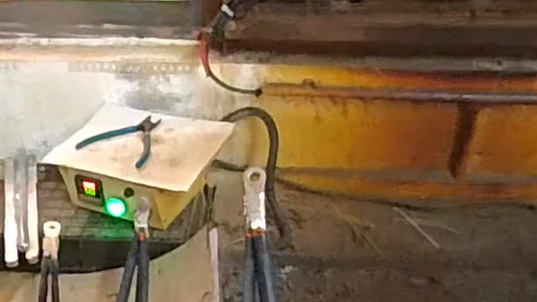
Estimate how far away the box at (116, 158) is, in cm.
105.4
